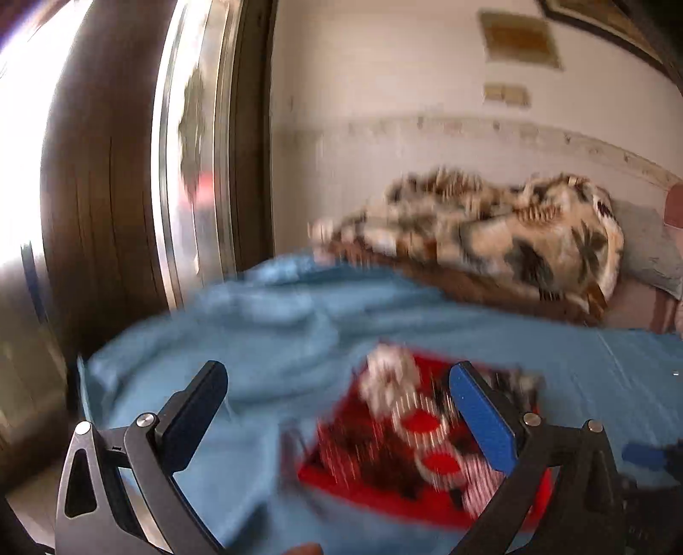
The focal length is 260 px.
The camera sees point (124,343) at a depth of 36.3 cm.
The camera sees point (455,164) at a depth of 81.4 cm.
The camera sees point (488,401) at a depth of 7.5 cm.
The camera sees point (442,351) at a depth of 41.4 cm.
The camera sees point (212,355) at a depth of 38.5 cm.
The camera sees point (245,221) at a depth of 108.1 cm.
